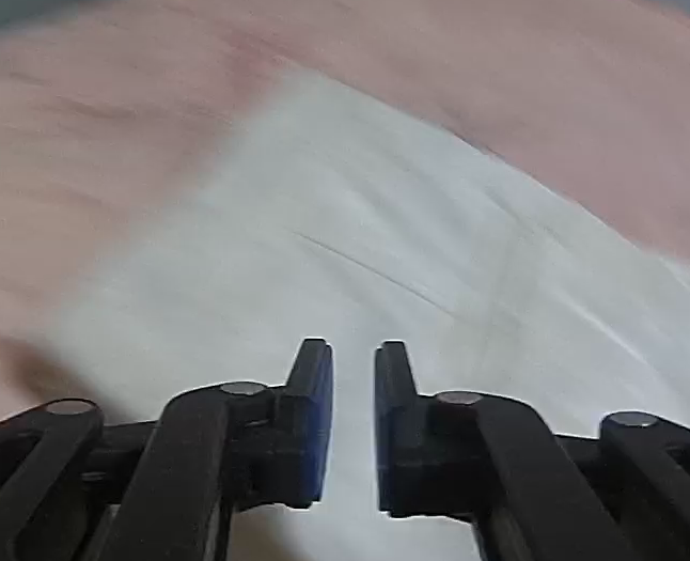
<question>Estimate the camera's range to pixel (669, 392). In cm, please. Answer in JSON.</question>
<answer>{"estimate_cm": 28.4}</answer>
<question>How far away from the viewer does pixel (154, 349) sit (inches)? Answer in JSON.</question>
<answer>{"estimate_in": 8.5}</answer>
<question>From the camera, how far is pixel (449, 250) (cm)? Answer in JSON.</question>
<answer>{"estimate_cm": 30.3}</answer>
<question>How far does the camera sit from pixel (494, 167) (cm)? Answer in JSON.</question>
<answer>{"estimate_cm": 35.0}</answer>
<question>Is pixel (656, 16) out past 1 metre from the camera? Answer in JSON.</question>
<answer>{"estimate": false}</answer>
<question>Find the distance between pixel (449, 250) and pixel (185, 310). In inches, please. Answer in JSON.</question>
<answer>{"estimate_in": 4.5}</answer>
